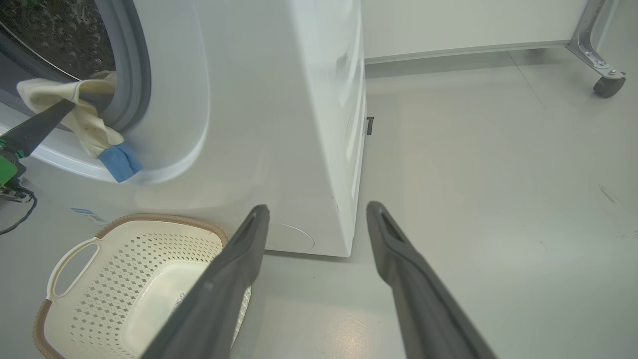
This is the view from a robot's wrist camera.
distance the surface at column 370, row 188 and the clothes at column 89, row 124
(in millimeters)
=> 502 mm
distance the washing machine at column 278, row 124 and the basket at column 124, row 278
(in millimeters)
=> 489 mm
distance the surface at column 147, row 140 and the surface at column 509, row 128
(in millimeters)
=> 776 mm
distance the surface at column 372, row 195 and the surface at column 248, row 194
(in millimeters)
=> 313 mm
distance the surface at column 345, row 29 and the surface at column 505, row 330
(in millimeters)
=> 490 mm
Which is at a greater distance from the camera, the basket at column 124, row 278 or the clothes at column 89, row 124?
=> The basket
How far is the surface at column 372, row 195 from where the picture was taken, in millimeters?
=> 565 mm
